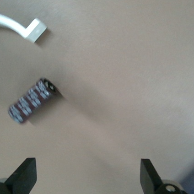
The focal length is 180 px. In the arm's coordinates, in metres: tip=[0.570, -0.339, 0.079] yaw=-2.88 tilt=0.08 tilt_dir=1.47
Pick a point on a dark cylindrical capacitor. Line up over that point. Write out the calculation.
Dark cylindrical capacitor: at (33, 101)
Going straight down, the gripper lands at: (93, 135)
Offset right in the picture: about -0.071 m
Offset up in the picture: about 0.053 m
Picture right, in the arm's axes = (cos(yaw), sin(yaw)) = (cos(-2.88), sin(-2.88)) = (-0.966, -0.259)
Picture up, in the arm's axes = (-sin(yaw), cos(yaw)) = (0.259, -0.966)
Move = offset right * picture right + offset up * picture up = -0.071 * (-0.966, -0.259) + 0.053 * (0.259, -0.966) = (0.082, -0.033) m
Target = tip + move = (0.570, -0.339) + (0.082, -0.033) = (0.652, -0.372) m
Length of the move = sqrt(0.082^2 + (-0.033)^2) = 0.088 m
Already lined up (within 0.02 m)? 0.088 >= 0.02, so no
